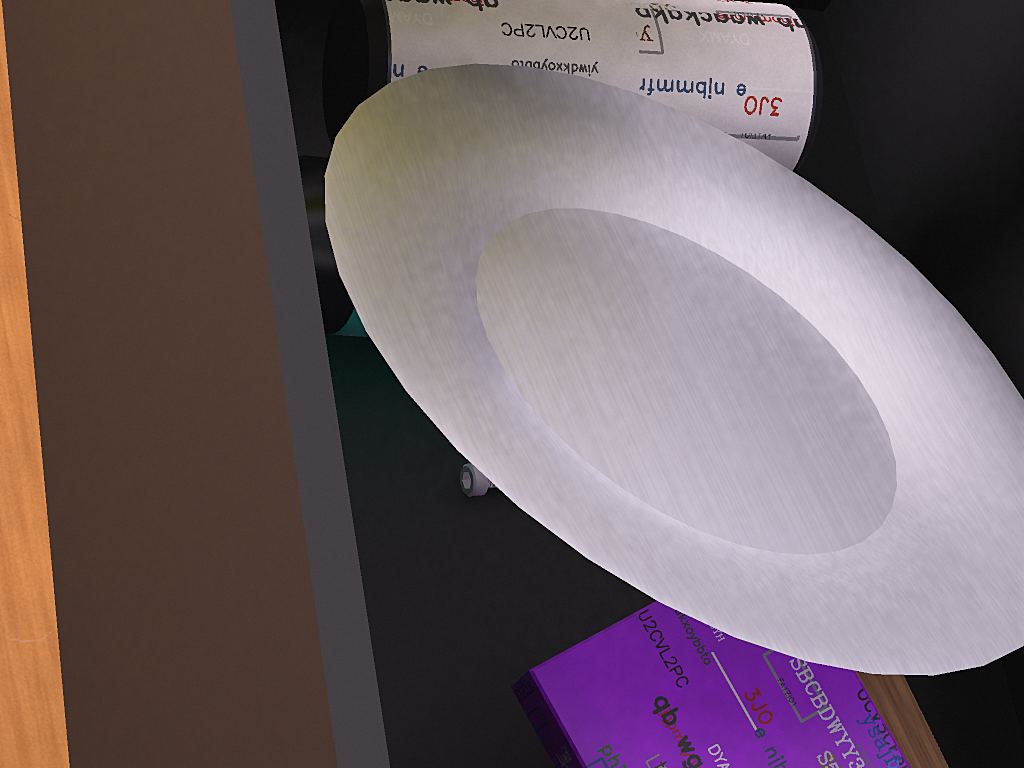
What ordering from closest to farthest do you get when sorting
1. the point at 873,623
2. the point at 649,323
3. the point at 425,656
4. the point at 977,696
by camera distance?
1. the point at 873,623
2. the point at 649,323
3. the point at 425,656
4. the point at 977,696

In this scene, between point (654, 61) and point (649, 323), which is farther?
point (654, 61)

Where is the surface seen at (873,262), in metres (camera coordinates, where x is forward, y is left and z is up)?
(0.725, -0.099, 0.033)

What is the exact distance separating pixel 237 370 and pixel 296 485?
46 millimetres

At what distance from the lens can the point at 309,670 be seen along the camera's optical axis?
1.691ft

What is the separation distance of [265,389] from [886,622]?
156 millimetres

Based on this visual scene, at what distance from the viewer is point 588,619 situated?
74.6cm

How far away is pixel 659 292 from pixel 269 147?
14.3 cm

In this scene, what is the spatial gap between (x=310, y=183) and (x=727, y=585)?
0.200 metres

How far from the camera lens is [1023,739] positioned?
2.581ft

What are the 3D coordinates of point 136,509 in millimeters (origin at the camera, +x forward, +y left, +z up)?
(626, 89, -30)

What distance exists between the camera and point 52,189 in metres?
0.714

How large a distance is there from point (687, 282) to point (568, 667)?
0.109 metres

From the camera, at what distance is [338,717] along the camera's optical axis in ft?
1.654

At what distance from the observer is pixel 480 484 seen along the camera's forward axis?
74.6cm

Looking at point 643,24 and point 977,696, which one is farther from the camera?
point 977,696

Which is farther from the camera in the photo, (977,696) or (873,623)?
(977,696)

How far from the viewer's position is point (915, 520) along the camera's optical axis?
65.2 centimetres

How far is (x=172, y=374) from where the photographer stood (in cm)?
60.7

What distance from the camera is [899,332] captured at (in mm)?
708

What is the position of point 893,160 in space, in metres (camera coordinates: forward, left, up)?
(0.870, -0.125, 0.073)

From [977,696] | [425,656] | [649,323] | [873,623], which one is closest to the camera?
[873,623]

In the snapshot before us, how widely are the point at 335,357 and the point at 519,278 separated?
4.80 inches
